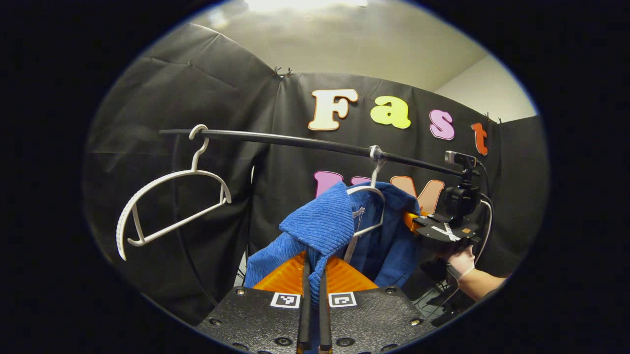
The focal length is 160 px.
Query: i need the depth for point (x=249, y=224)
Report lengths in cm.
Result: Maybe 91.8 cm.
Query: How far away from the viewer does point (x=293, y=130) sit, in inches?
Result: About 36.9 in.
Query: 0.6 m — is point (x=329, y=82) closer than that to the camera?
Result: No.
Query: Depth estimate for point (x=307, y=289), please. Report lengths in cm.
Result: About 7.5 cm.
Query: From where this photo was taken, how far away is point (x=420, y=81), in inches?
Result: Maybe 33.9 in.
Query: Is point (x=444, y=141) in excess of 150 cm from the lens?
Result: No.
